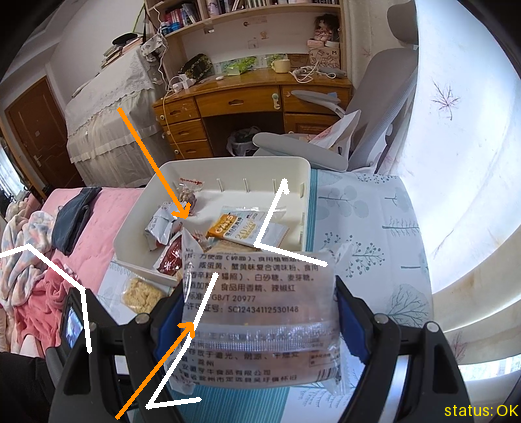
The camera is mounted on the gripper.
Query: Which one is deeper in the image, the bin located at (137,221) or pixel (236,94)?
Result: Pixel (236,94) is the farther one.
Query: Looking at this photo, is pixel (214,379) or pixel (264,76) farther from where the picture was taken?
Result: pixel (264,76)
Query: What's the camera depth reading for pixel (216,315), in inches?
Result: Roughly 3 inches from the viewpoint.
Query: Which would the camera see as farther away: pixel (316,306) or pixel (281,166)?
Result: That's pixel (281,166).
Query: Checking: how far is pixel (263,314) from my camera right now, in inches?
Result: I'd say 3 inches.
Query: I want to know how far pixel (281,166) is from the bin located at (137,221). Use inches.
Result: Best guess: 12 inches.
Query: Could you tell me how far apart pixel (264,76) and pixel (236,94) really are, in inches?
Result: It comes to 8 inches.
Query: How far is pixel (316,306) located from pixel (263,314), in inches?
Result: Somewhere around 1 inch.
